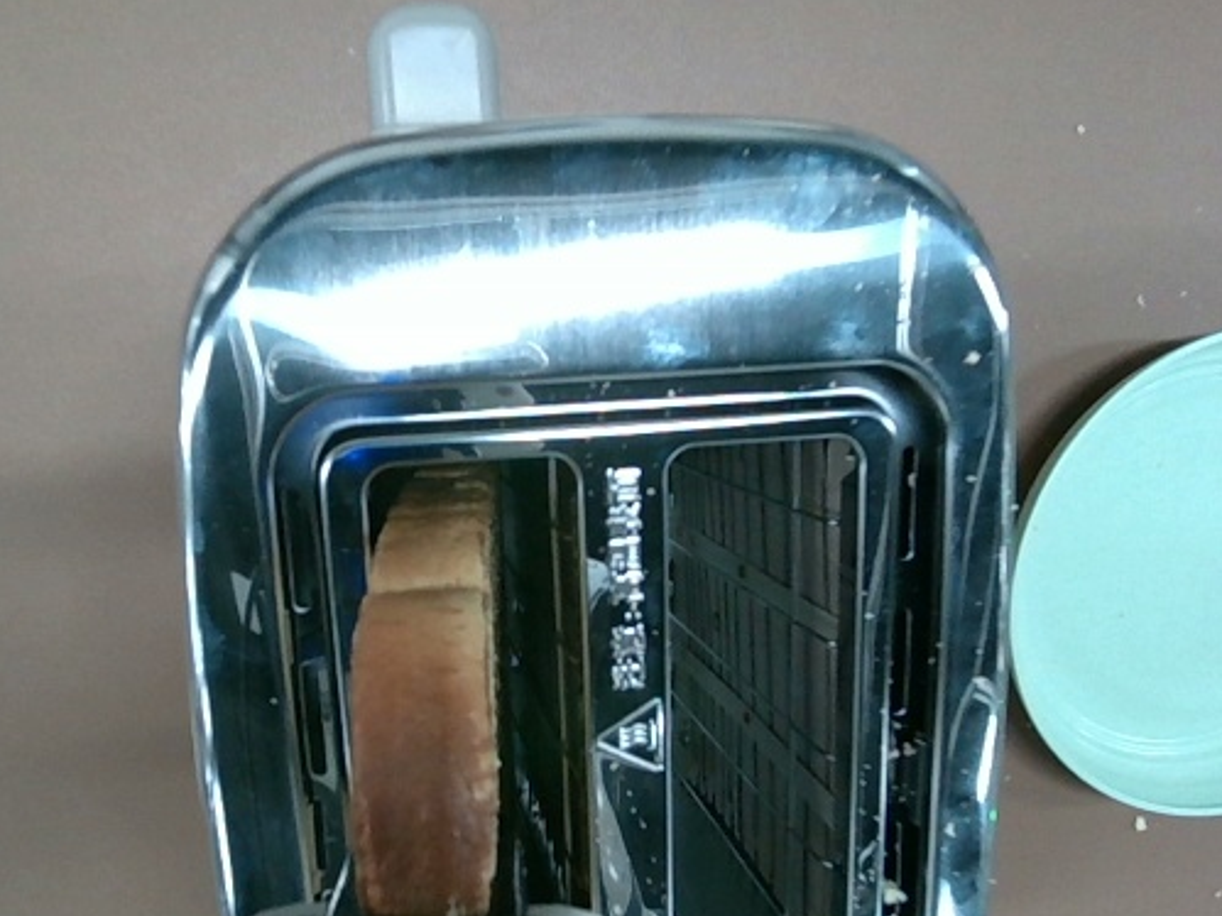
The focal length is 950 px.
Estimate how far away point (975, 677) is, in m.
0.179
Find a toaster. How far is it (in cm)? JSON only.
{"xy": [711, 344], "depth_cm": 15.9}
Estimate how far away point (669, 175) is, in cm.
15.5
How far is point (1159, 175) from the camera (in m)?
0.361
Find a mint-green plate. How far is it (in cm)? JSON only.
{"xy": [1144, 540], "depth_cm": 37.9}
